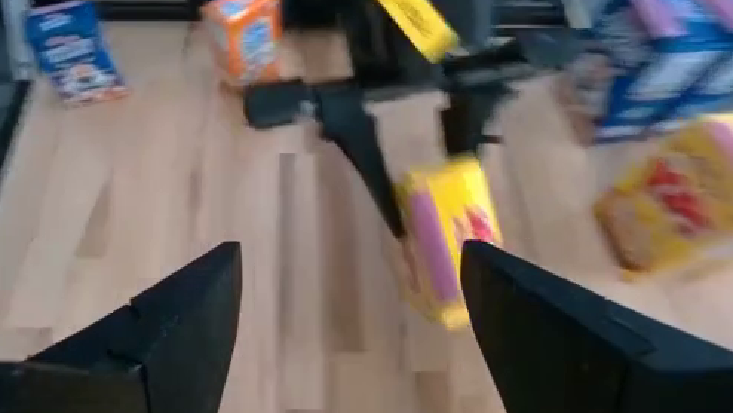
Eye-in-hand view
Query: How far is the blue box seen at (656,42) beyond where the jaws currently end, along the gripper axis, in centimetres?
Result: 24.0 centimetres along the approach axis.
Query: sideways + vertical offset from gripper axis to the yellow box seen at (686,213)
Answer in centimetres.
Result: The gripper should go 22.8 centimetres to the right and 7.3 centimetres down.
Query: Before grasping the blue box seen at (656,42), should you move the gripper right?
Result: yes
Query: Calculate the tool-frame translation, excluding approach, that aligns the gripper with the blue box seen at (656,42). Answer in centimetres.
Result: The alignment correction needed for the blue box seen at (656,42) in the tool frame is 22.3 centimetres to the right and 2.7 centimetres up.
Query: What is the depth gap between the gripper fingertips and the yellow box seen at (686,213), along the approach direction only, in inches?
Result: Approximately 7.1 inches.
